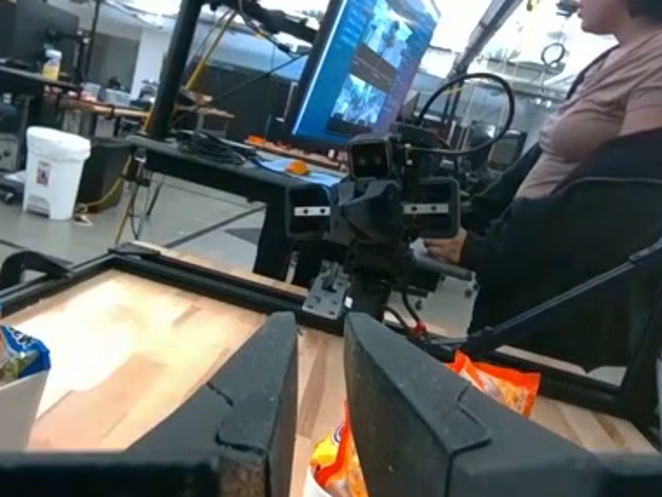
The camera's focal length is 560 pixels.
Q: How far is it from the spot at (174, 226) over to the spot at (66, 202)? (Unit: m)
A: roughly 0.87 m
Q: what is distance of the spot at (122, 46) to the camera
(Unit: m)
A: roughly 5.06 m
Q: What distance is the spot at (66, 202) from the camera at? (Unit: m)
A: roughly 4.19 m
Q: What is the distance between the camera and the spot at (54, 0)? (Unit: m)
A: roughly 4.90 m
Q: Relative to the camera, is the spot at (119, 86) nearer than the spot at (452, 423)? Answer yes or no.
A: no
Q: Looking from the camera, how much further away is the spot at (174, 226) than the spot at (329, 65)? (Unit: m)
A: roughly 3.15 m
